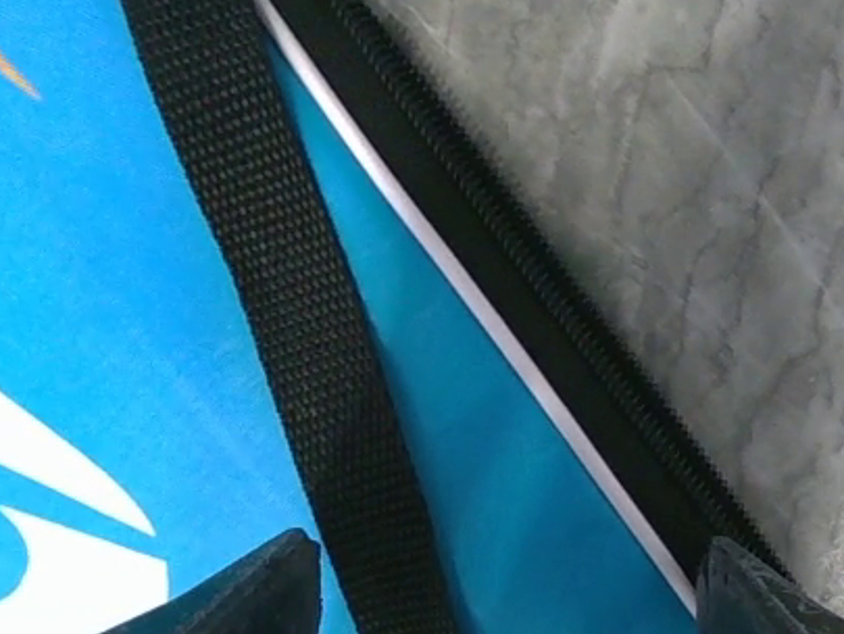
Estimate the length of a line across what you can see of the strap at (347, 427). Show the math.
Actual span ~ 1.9 cm
Edge pixels: (293, 447), (395, 410)
Span in pixels = sqrt((395 - 293)**2 + (447 - 410)**2) = 109 px
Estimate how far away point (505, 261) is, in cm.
14.3
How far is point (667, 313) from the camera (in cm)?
15.1
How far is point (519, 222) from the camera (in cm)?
14.6
